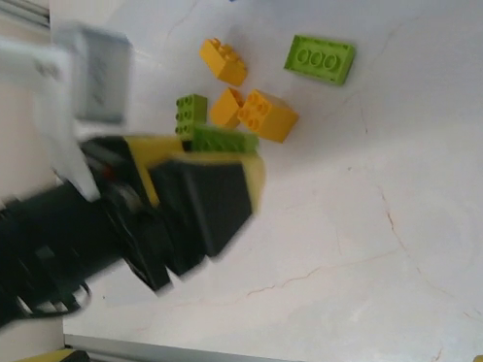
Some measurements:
Question: In the horizontal range covered by the orange-yellow lego at [224, 112] and the green brick at [319, 58], is the green brick at [319, 58] at the right or left end?
Answer: right

Question: A point further along the ray from the green lego at [191, 106] past the green brick at [319, 58] lies on which side of the green brick at [319, 58], right or left?
Answer: right

Question: If the orange-yellow brick at [265, 114] is tapped gently on its right side as the camera sees it, so it shifts a bit, are the green lego at [191, 106] and the orange-yellow brick at [265, 114] further apart or closer together afterwards?
Answer: closer together

